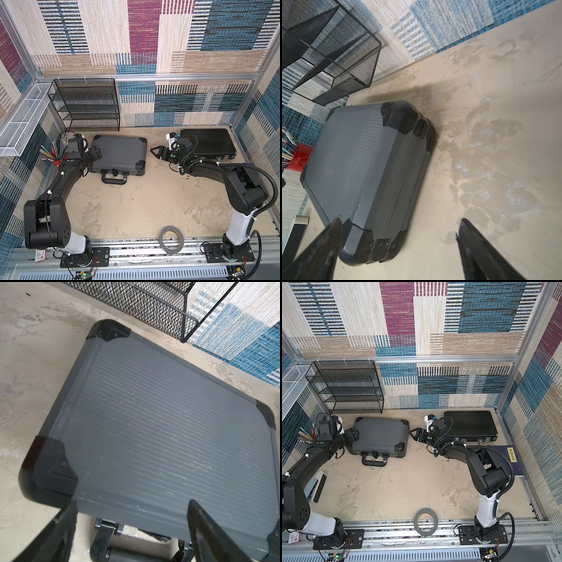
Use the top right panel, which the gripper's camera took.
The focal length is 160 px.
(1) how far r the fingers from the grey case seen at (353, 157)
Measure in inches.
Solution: 7.6
